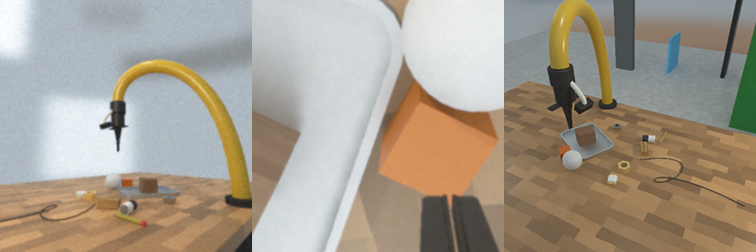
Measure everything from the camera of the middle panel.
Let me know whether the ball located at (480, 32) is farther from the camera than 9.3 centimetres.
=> Yes.
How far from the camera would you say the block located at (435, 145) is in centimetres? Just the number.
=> 22.4
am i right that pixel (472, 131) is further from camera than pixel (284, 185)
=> No.
